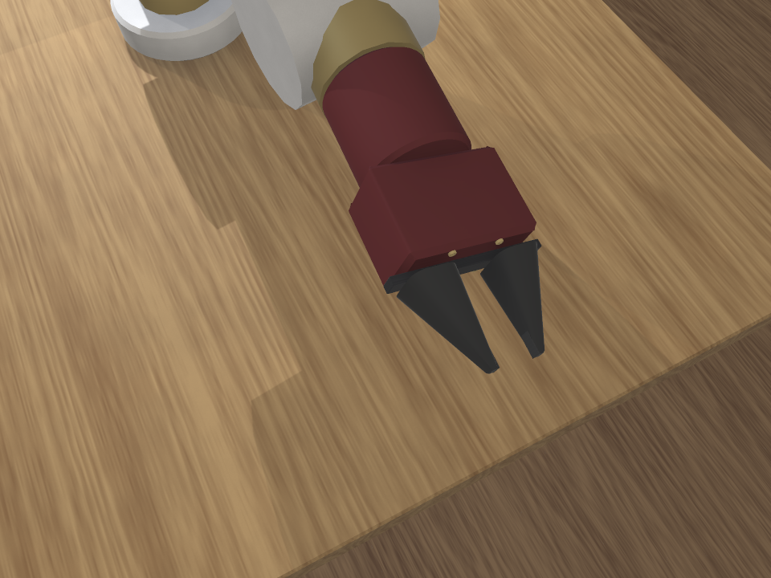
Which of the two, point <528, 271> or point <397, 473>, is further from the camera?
Point <397, 473>.

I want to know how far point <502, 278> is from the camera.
~423 mm.

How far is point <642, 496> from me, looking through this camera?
~1336 mm.

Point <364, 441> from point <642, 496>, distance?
~1003 mm.

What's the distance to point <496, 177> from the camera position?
~437 mm.

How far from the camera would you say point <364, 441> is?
~510 mm.

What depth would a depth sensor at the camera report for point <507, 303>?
~424 mm.

